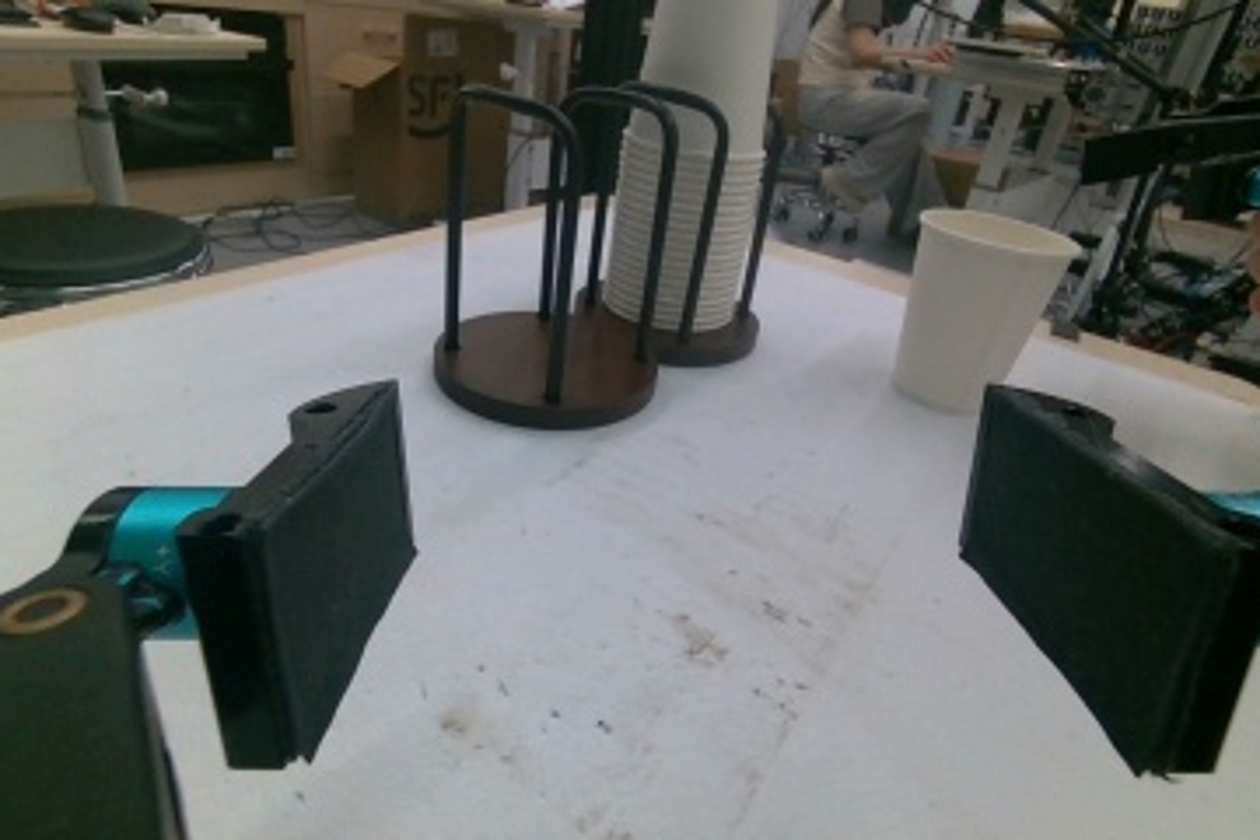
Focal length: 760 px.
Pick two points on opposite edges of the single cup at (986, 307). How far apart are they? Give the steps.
Actual size ≈ 10.9 cm
Edge pixels: (967, 411), (1003, 219)
Size in the image = √((1003 − 967)² + (411 − 219)²) = 195 px
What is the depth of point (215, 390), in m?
0.325
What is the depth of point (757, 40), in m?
0.360
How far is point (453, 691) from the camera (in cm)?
20.5
